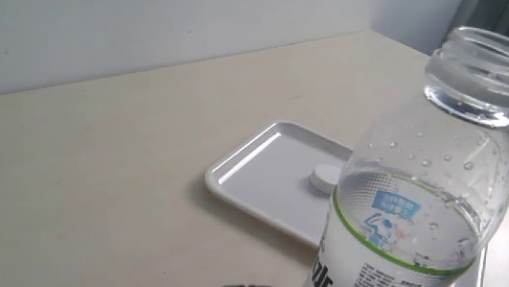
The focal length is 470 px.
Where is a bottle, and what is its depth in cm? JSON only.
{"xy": [421, 195], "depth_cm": 18.9}
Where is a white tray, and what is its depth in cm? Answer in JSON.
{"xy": [263, 178], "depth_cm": 47.6}
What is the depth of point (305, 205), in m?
0.456
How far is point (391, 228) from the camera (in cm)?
19.6
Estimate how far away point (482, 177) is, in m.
0.184
